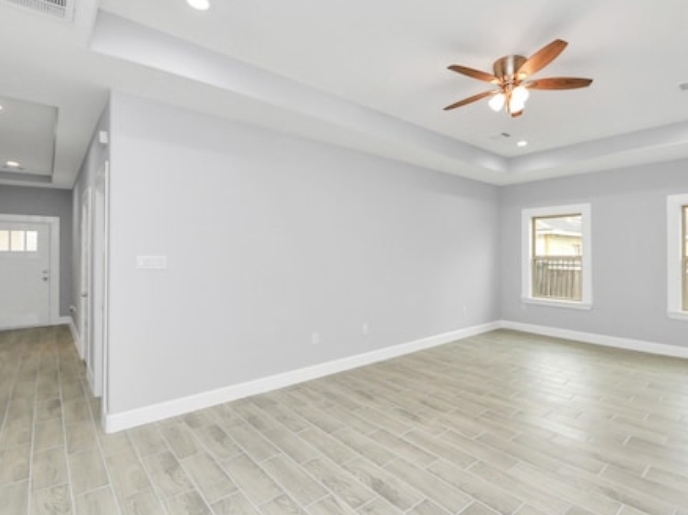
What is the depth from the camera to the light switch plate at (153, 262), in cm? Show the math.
Edge pixels: (136, 262), (166, 262)
True span across the line of sight ≈ 25.0 cm
Span in pixels = 166 - 136 = 30 px
Focal length ≈ 390 px
Depth = focal length · true span / span in pixels = 390 · 25.0 / 30 = 325.0 cm
